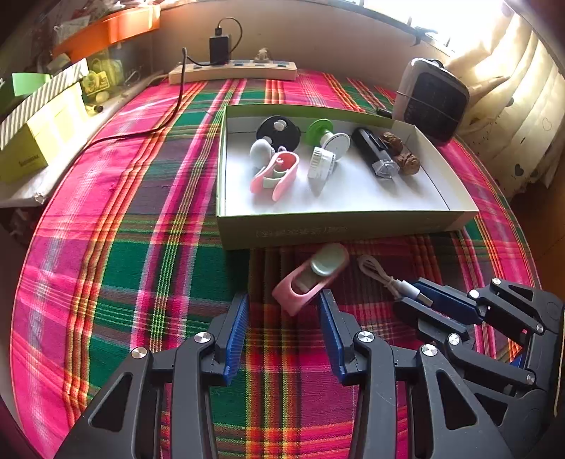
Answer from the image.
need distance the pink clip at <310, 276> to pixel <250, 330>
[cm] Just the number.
4.7
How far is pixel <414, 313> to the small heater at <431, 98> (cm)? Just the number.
30.5
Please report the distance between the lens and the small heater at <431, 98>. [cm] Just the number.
21.1
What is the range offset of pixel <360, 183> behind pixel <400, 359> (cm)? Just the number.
12.5
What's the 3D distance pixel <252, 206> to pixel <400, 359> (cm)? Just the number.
13.5
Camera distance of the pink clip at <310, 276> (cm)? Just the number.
12.4
